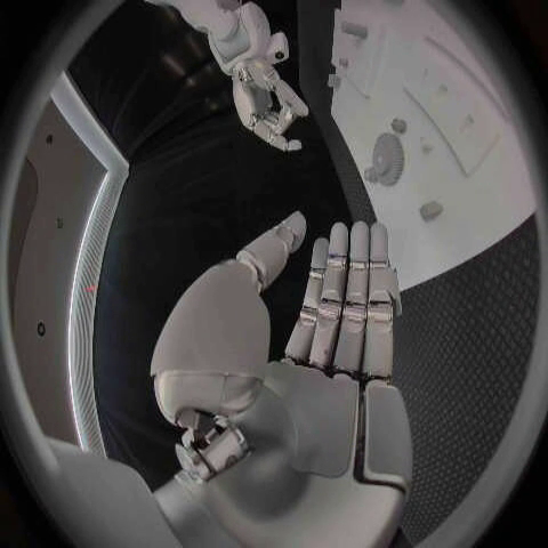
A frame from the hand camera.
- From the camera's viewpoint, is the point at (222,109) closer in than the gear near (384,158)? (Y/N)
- N
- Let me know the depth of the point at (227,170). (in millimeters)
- Roughly 838 millimeters from the viewpoint.
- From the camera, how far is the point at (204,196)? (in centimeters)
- It's roughly 81.9 centimeters from the lens.
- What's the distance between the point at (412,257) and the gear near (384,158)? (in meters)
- About 0.126 meters, straight-line.
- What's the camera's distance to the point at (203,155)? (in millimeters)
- The depth is 918 millimeters.
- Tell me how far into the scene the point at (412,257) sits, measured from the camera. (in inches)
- I'd say 7.1 inches.
